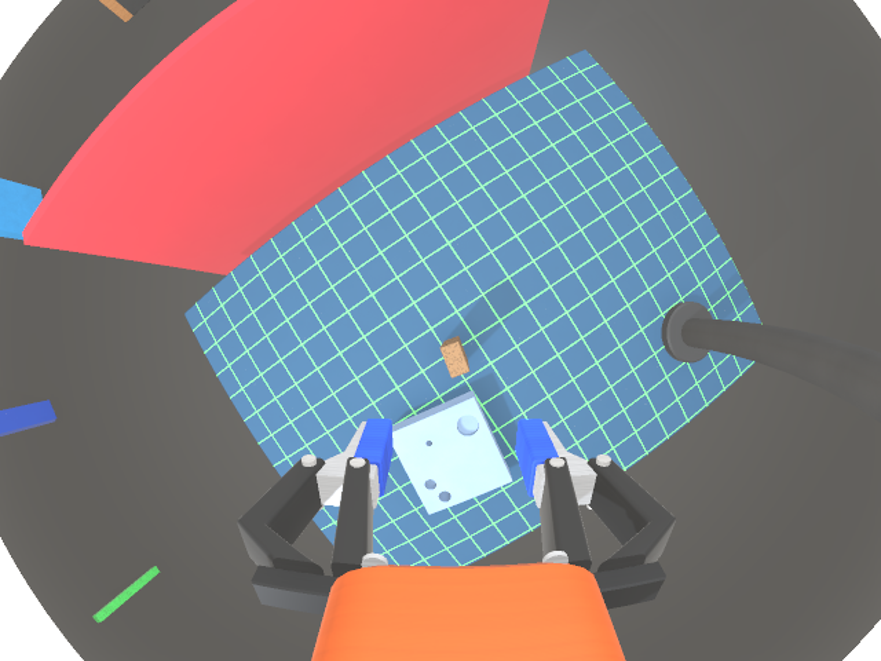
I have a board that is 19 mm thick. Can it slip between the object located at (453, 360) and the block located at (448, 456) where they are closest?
yes
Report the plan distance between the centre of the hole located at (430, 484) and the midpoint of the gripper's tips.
182 mm
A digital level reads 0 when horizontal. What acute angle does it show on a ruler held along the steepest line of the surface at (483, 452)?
0 degrees
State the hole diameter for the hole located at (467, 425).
28 mm
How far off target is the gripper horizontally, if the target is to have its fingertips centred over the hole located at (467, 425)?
96 mm
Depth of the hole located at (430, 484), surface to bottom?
15 mm
